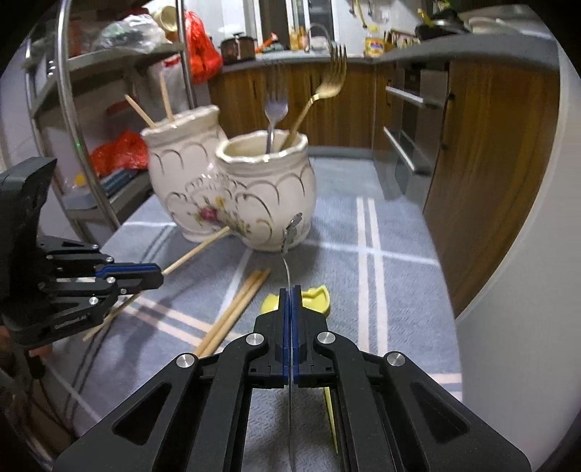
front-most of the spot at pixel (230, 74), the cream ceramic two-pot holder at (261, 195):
The cream ceramic two-pot holder at (261, 195).
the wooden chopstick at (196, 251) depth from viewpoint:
199mm.
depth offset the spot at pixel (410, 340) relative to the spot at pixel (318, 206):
-128mm.
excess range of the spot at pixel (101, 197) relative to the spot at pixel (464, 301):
90mm.
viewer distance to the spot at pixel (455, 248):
388mm.
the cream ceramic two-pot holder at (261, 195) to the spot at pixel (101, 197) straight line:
537mm.
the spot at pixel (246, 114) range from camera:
1448mm.
